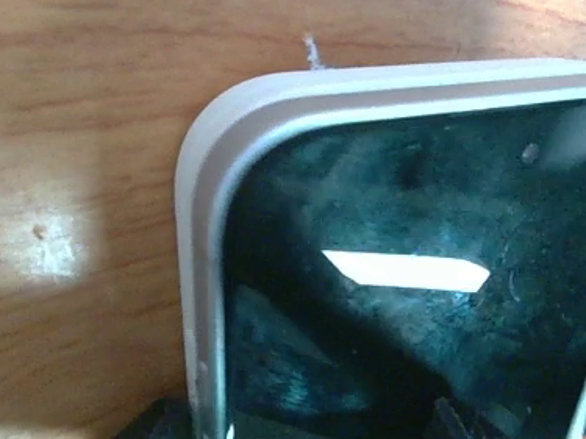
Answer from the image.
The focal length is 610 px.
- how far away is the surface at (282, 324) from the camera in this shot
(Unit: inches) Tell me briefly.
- Roughly 3.1 inches from the viewpoint.
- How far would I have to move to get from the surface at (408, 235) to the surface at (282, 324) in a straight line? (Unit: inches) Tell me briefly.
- 0.8 inches
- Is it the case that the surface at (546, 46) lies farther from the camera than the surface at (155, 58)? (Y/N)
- Y
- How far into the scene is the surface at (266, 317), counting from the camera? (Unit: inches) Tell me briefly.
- About 3.0 inches from the camera.
